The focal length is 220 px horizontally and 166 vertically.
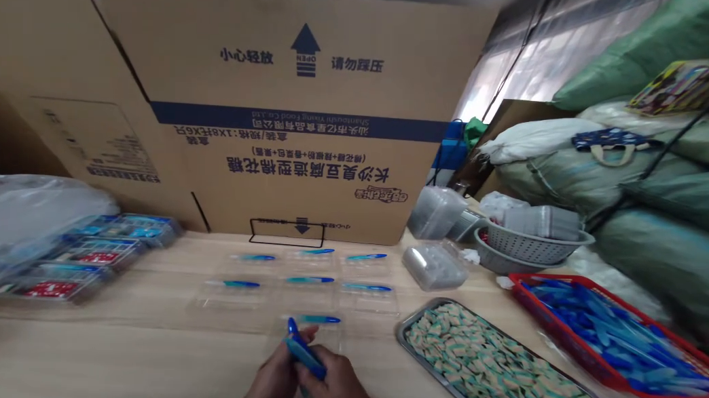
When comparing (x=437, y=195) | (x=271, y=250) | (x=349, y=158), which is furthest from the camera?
(x=437, y=195)

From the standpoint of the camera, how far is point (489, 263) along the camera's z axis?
0.693 m

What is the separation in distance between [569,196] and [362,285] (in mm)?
993

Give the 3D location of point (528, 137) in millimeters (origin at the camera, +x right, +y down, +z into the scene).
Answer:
(842, -389, 1167)

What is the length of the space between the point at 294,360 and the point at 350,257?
0.393 metres

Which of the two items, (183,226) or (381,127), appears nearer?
(381,127)

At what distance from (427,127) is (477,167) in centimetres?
115.0

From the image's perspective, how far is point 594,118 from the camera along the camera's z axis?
1.078 meters

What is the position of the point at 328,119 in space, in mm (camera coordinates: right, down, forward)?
(-57, -222, 478)

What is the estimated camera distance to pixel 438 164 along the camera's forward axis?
1766 mm

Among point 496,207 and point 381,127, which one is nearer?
point 381,127

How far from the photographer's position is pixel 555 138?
3.554ft

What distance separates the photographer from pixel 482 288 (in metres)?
0.603

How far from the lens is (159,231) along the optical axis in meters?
0.567

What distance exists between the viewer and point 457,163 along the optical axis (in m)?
1.788

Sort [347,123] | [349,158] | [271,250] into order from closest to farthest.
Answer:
1. [347,123]
2. [349,158]
3. [271,250]

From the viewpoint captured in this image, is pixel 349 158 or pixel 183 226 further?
pixel 183 226

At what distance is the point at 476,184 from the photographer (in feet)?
5.439

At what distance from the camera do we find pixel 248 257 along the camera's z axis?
1.929 ft

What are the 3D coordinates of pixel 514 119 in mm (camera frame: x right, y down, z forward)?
(897, -585, 1359)

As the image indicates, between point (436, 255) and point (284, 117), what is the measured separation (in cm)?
60.5

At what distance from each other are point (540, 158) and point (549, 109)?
41.8 centimetres

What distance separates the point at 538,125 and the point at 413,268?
1.230 metres
